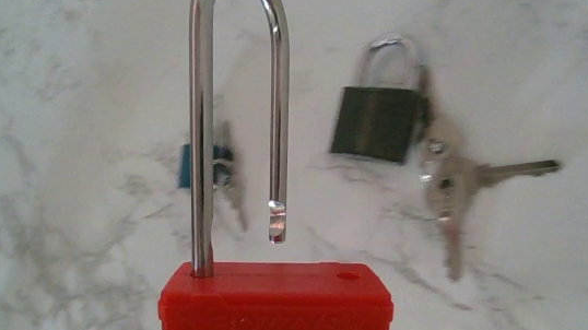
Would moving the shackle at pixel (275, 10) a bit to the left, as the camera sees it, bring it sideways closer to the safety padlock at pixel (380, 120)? no
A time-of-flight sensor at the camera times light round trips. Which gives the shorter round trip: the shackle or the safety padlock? the shackle
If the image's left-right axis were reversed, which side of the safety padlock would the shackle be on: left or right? right
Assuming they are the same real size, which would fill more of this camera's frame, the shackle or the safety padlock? the shackle
